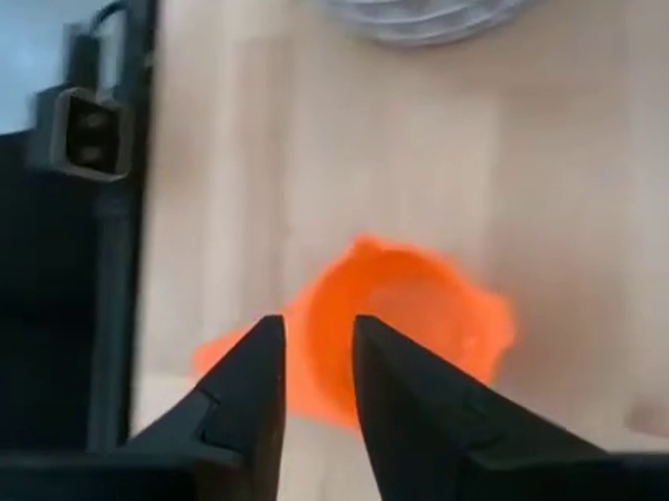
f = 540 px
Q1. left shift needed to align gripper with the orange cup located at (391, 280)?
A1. no

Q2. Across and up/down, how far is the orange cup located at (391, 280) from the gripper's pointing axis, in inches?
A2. right 1.5 in, then down 1.4 in

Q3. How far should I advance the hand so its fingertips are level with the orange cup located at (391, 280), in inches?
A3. 4.2 in

